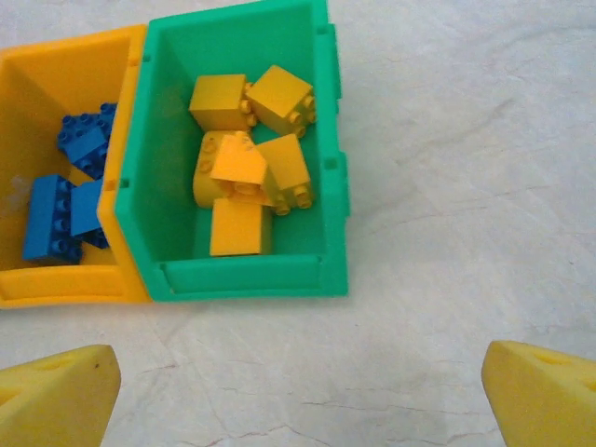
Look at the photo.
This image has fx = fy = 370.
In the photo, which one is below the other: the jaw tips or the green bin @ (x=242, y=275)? the jaw tips
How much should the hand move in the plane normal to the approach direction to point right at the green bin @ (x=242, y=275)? left by 3.1 centimetres / down by 4.5 centimetres
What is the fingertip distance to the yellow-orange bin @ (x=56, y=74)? 29.5 centimetres
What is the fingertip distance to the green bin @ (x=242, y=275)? 12.0 centimetres
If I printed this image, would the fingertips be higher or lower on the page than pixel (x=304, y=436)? higher
